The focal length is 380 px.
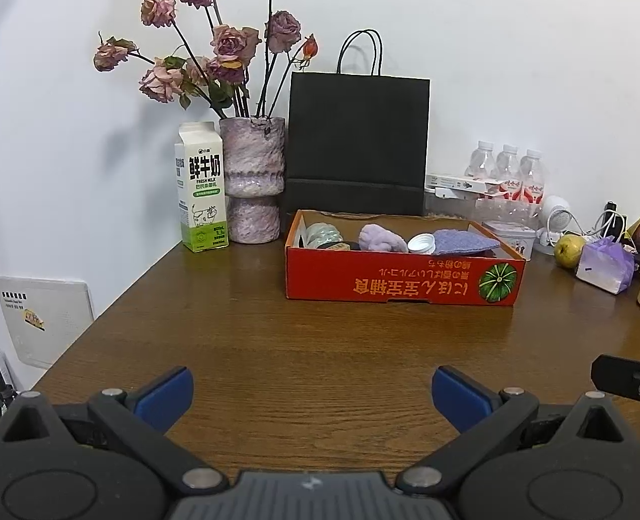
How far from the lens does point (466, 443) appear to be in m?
0.069

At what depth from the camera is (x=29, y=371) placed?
3.237 ft

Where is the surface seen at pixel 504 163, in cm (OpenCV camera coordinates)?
(40.0, -21.3, 72.8)

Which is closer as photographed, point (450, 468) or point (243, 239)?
point (450, 468)

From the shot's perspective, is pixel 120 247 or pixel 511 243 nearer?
pixel 511 243

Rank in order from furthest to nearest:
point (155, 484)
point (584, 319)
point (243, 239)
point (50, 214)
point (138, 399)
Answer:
point (50, 214) > point (243, 239) > point (584, 319) > point (138, 399) > point (155, 484)

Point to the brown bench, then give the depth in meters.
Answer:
[315,338], 0.399 meters

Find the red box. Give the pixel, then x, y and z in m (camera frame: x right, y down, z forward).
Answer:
[403,280], at (0.106, 0.025, 0.468)

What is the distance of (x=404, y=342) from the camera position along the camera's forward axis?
1.292 ft

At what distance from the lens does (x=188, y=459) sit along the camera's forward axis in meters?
0.062

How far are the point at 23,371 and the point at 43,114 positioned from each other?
898mm

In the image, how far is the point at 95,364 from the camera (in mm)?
325

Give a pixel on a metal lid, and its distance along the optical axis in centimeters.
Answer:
(421, 242), 53.8 centimeters

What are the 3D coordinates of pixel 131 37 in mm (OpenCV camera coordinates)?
(-423, -514, 666)

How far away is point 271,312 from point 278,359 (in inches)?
3.91

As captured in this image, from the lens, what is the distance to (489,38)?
0.652 metres

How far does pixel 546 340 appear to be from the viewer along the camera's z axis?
39.5 cm

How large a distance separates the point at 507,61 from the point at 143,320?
2.780ft

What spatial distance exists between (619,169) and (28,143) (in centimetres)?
155.1

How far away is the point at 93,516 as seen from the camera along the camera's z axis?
0.040 metres

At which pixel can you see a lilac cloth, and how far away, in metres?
[383,237], 0.499 metres
